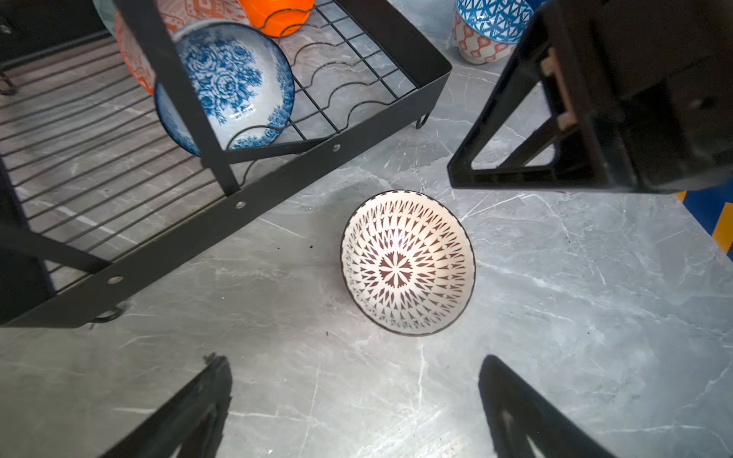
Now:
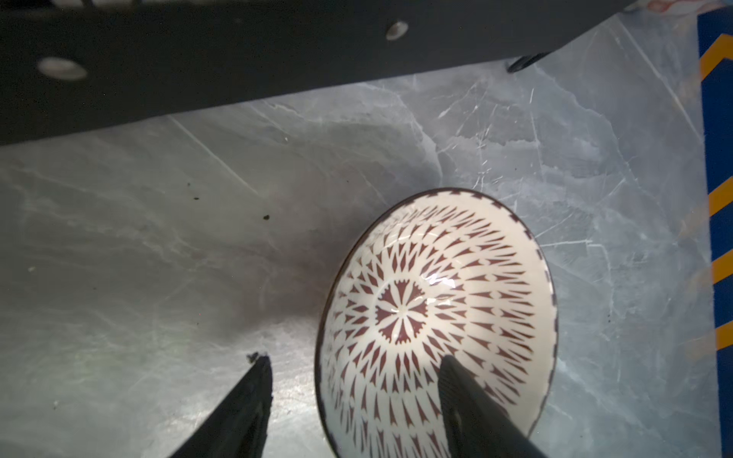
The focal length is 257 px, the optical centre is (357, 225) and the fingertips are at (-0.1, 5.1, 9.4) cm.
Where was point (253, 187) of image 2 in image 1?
[301, 235]
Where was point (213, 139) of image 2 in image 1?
[278, 220]
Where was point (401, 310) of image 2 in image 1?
[395, 268]
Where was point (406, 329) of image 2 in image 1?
[401, 278]
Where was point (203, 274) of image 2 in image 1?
[289, 281]
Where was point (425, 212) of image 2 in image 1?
[378, 209]
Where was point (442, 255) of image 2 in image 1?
[405, 231]
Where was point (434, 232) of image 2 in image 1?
[394, 220]
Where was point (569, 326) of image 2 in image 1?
[532, 254]
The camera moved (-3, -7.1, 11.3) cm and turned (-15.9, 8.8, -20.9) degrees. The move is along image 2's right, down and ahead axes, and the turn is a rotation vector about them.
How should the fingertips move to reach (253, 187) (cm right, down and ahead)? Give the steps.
Same point in image 1: (301, 235)
Lens distortion: small
Without the rotation = (301, 235) rotated by (15.9, -8.8, 20.9) degrees = (269, 132)
Shift in y = 132 - 187 = -55 px
Pixels from centre = 132 - 225 = -93 px
Depth = (focal length * move down - pixels from centre * move ahead) / shift = (257 * (-7.1) - (-93) * 11.3) / (-55) = (-1824.7 - (-1050.9)) / (-55) = -773.8 / (-55) = 14.1 cm
Right of the camera ≈ -5.7 cm
Down from the camera ≈ -1.9 cm
Offset = (right, down, depth) - fingertips = (-5.7, -1.9, 14.1) - (-0.1, 5.1, 9.4) = (-5.6, -7.0, 4.7) cm
Between the fingers? no
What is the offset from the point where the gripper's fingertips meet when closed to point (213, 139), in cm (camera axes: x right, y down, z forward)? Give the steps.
Same point in image 1: (278, 220)
Lens distortion: small
Without the rotation = (278, 220) rotated by (15.9, -8.8, 20.9) degrees = (248, 105)
Shift in x = 248 - 213 = 35 px
Pixels from centre = 248 - 357 = -109 px
Depth = (focal length * move right - pixels from centre * move ahead) / shift = (257 * (-3) - (-109) * 11.3) / 35 = (-771 - (-1231.7)) / 35 = 460.7 / 35 = 13.2 cm
Right of the camera ≈ -7.5 cm
Down from the camera ≈ -4.1 cm
Offset = (right, down, depth) - fingertips = (-7.5, -4.1, 13.2) - (-0.1, 5.1, 9.4) = (-7.4, -9.2, 3.8) cm
Between the fingers? no
